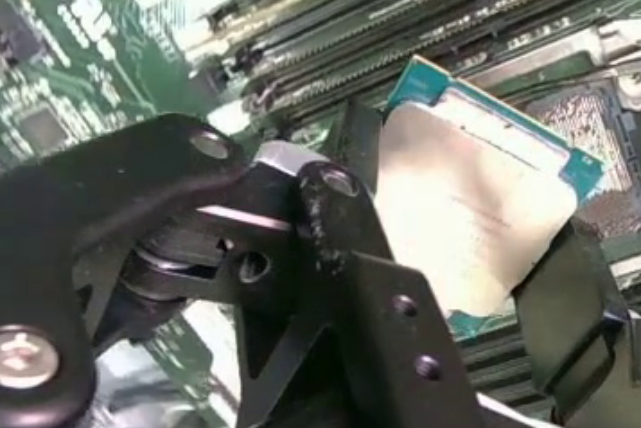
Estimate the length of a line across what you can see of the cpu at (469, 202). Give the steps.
Physical span ~ 4.2 cm
Opposite edges: (379, 144), (544, 250)
Span in the image = sqrt((544 - 379)**2 + (250 - 144)**2) = 196 px
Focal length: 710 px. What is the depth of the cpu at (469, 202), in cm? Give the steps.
Depth = focal length * physical span / span in the image = 710 * 4.2 / 196 = 15.2 cm
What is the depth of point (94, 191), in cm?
8.6
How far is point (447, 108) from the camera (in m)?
0.140
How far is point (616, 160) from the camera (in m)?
0.195
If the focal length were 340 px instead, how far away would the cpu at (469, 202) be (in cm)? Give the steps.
Depth = focal length * physical span / span in the image = 340 * 4.2 / 196 = 7.3 cm
